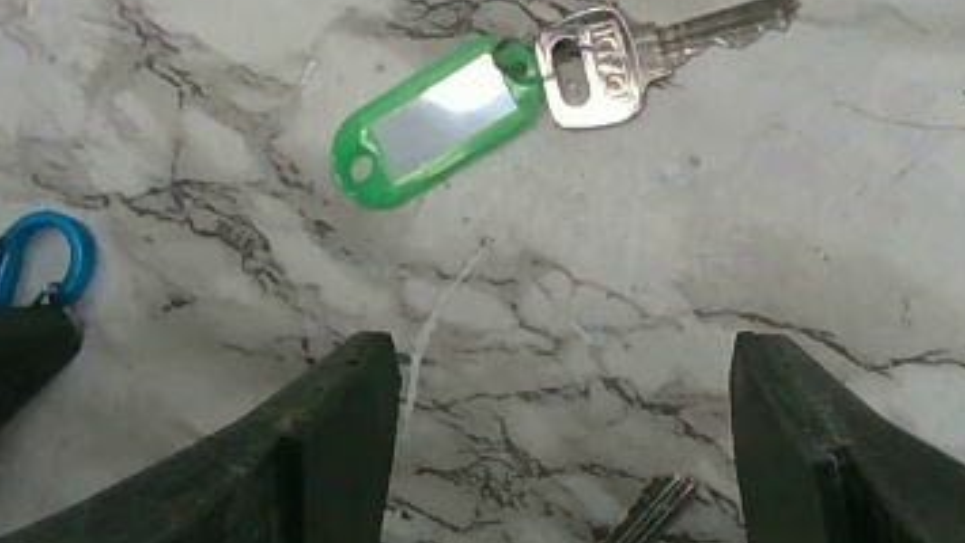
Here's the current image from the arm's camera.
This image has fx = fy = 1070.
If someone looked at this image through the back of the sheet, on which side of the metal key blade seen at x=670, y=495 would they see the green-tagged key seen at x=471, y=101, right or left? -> Right
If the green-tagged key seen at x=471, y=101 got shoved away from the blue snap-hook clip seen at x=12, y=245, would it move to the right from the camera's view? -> Yes
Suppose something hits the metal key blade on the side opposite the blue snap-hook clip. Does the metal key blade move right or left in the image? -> Left
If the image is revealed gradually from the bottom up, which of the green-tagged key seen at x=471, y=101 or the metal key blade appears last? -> The green-tagged key
